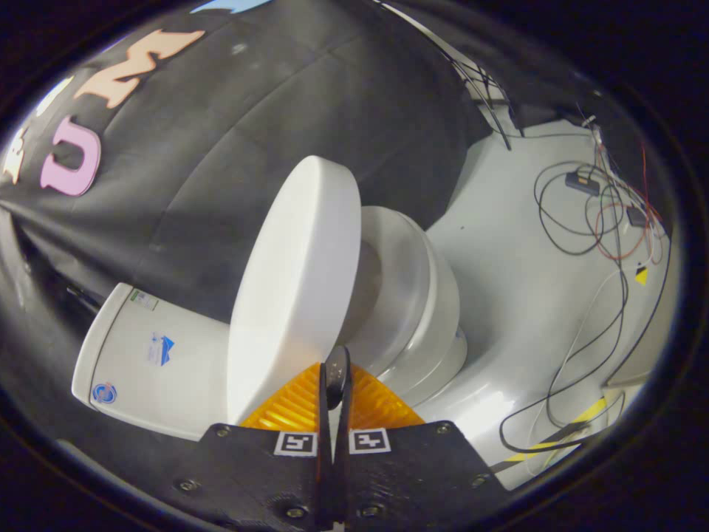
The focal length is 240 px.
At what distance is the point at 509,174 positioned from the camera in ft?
2.187

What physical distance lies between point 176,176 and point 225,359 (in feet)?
1.846

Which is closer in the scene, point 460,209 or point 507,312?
point 507,312

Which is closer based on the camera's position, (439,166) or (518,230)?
(518,230)

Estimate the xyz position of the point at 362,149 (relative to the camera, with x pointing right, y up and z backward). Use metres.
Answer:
(0.030, 0.367, -0.597)

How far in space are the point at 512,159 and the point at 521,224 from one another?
35.8 cm

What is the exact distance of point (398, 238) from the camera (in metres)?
0.279

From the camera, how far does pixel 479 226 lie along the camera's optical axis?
68.5 centimetres

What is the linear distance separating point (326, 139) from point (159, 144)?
1.527 ft

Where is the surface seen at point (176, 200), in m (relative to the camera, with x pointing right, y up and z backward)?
(-0.499, 0.223, -0.532)

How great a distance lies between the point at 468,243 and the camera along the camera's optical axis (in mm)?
688

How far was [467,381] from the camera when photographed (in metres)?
0.457

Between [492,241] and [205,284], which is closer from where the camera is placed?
[492,241]

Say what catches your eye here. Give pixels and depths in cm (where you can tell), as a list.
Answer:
- tank (149, 355): 29.1 cm
- black cloth wall (238, 132): 47.7 cm
- white toilet lid (289, 288)
- yellow strip (563, 437)
- white bowl (442, 333)
- pale floor (518, 295): 49.5 cm

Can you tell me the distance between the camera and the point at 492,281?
569mm

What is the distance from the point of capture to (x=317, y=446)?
5.7 cm

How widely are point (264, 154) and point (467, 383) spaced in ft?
2.669

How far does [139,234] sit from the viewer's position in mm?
540
